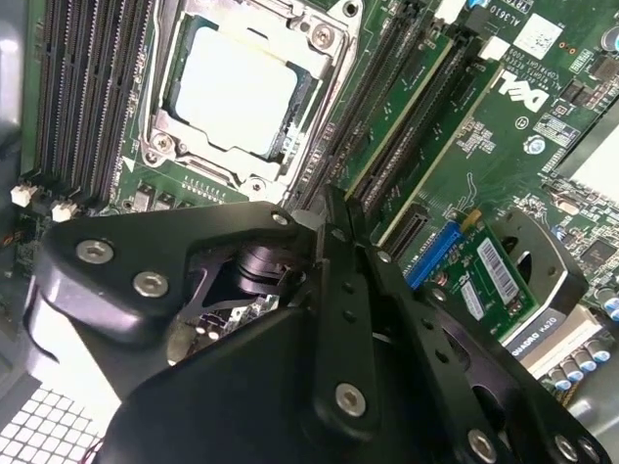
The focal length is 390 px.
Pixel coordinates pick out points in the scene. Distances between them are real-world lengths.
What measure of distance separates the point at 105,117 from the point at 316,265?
0.133 metres

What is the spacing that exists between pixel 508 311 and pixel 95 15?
189 mm

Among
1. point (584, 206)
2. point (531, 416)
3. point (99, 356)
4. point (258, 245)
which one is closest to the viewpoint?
point (99, 356)

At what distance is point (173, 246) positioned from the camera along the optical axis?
0.082 metres

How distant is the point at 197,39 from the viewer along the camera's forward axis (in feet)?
0.488

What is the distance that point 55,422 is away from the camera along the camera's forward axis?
18.5cm

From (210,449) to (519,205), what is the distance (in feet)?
0.557

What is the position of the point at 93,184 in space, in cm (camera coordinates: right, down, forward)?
(-10.7, -2.3, 19.0)

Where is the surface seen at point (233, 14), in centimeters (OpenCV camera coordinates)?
(-2.9, -8.1, 14.3)

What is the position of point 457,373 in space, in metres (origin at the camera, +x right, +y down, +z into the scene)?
(0.031, 0.030, 0.081)

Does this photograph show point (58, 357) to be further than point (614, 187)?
No

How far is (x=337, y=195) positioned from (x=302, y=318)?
0.254 ft

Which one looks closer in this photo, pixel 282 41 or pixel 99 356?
pixel 99 356

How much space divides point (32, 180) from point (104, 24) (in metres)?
0.085

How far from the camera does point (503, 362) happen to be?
9.9cm

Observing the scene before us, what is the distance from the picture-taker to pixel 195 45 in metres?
0.150

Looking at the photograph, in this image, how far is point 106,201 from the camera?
0.196 meters

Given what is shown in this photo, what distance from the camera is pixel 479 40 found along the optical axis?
0.449ft

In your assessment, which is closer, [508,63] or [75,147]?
[508,63]

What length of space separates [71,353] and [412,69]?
142mm

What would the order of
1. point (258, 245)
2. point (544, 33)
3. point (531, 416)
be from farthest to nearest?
point (544, 33), point (258, 245), point (531, 416)

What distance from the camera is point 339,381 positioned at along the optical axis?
6.6 centimetres

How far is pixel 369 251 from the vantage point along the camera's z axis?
0.428 feet
